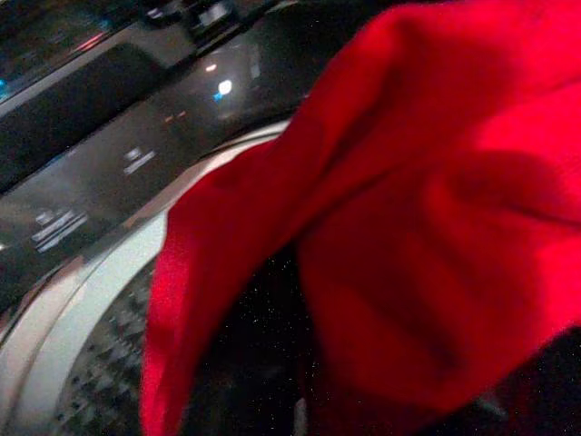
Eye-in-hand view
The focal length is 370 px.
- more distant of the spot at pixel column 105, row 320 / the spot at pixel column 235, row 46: The spot at pixel column 105, row 320
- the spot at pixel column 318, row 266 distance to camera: 0.069 metres
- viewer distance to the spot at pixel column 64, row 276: 0.350 metres
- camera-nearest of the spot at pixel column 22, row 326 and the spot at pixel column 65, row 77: The spot at pixel column 65, row 77
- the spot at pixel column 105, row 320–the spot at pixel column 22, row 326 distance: 0.080 metres
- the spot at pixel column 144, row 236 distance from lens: 0.379 metres
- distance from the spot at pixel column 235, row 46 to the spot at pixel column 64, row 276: 0.266 metres
